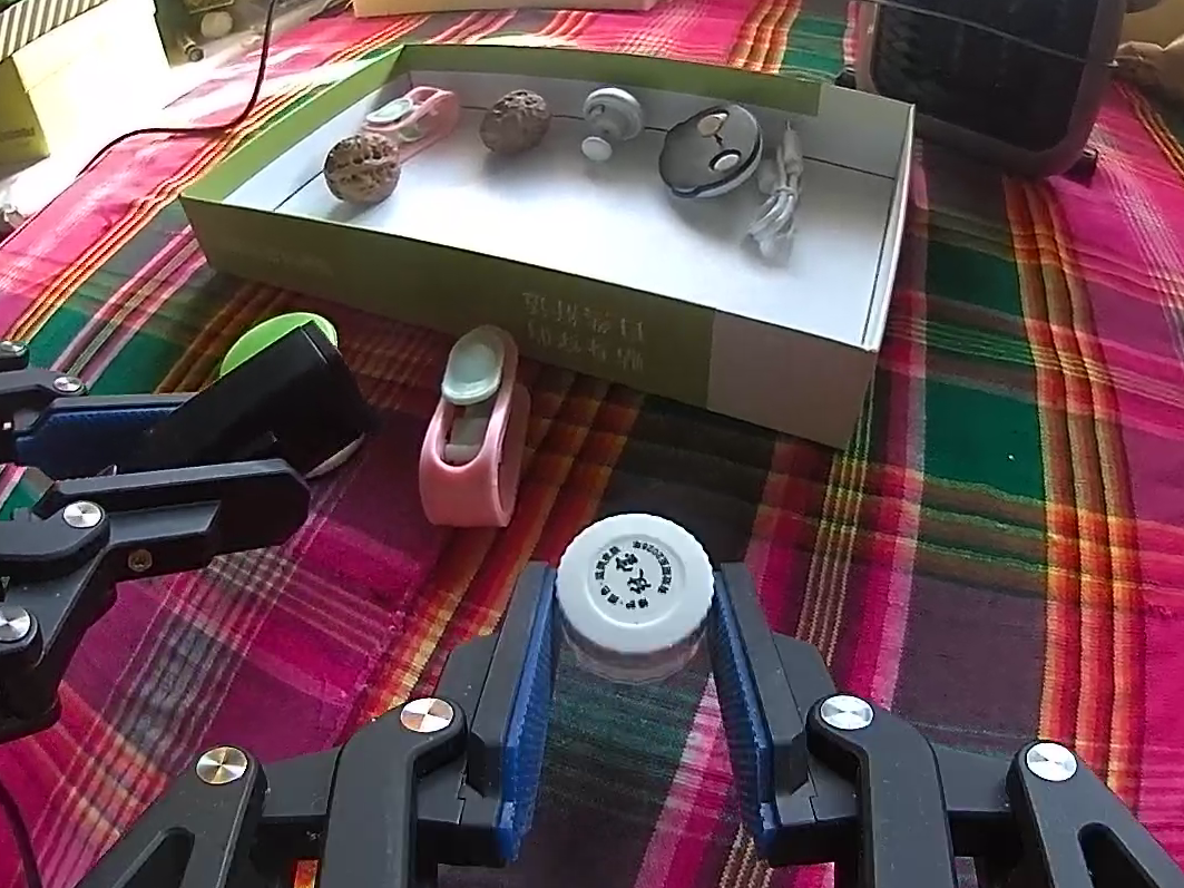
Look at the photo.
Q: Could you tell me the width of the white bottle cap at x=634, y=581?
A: Measured across, the white bottle cap at x=634, y=581 comes to 1.0 in.
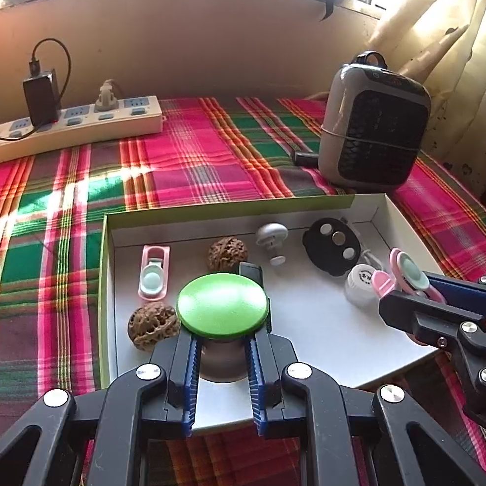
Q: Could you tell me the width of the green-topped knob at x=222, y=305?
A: Measured across, the green-topped knob at x=222, y=305 comes to 1.3 in.
